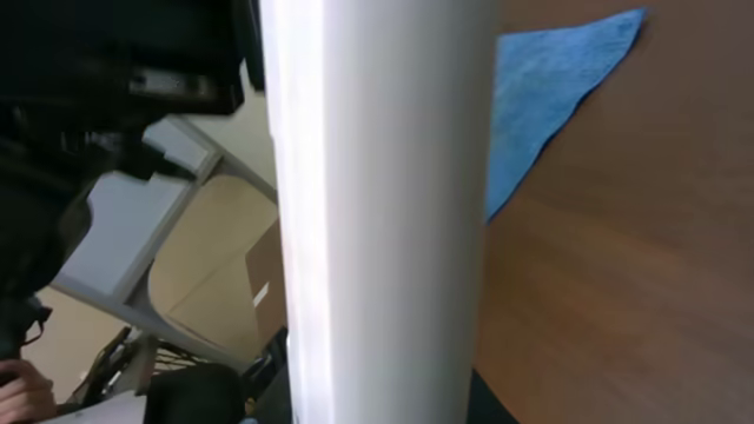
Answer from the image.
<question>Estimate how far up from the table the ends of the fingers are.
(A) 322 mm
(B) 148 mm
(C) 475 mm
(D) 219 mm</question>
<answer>D</answer>
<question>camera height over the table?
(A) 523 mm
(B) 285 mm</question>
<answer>B</answer>
